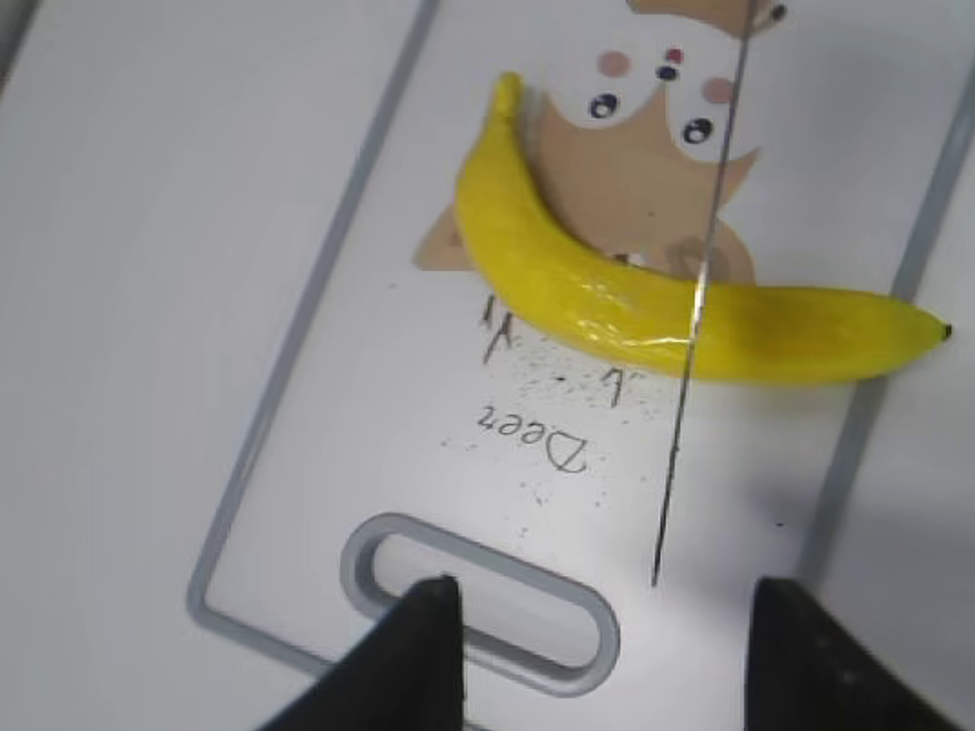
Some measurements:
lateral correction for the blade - Right.
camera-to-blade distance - 0.321 meters.
